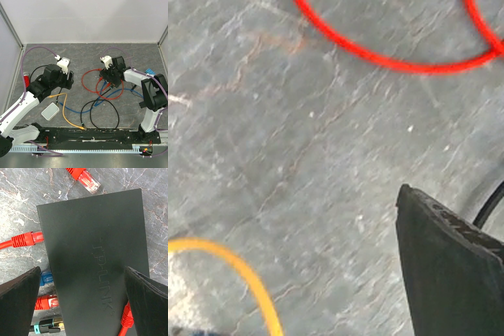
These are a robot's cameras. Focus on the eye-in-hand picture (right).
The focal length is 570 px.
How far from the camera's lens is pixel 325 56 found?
357 mm

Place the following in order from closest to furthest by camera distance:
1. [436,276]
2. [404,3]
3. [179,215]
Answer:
[436,276] < [179,215] < [404,3]

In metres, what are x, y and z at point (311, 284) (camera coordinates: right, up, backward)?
(-0.016, -0.071, -0.351)

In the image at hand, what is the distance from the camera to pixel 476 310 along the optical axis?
9.6 cm

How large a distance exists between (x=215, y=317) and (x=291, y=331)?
0.153 feet

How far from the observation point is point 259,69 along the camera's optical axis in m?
0.350

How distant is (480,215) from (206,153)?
17.4 cm

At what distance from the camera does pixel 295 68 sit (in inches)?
13.92

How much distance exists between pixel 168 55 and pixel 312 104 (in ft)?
0.315

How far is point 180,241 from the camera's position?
1.109ft

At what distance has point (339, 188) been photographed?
35.5 cm

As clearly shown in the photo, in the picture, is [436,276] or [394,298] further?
[394,298]

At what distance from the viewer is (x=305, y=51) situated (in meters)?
0.355

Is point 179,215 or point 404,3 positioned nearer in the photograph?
point 179,215

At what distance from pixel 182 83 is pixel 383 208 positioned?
0.484 feet

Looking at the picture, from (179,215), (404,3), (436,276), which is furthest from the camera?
(404,3)

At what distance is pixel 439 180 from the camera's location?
0.365 m

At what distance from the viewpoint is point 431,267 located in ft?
0.397

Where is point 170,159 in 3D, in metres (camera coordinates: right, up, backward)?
(-0.103, 0.005, -0.341)

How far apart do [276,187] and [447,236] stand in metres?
0.246

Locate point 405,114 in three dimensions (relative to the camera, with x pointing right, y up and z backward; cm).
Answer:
(4.3, 3.4, -36.3)

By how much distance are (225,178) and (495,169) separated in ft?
0.558
